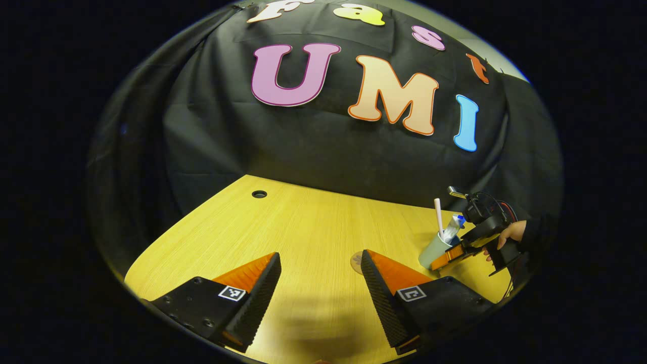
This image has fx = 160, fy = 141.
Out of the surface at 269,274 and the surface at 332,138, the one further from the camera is the surface at 332,138.
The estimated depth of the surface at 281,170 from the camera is 0.600 meters.
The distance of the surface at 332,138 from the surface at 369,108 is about 0.173 meters.
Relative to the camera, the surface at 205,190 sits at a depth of 0.584 meters.
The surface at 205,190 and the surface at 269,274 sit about 0.682 meters from each other.
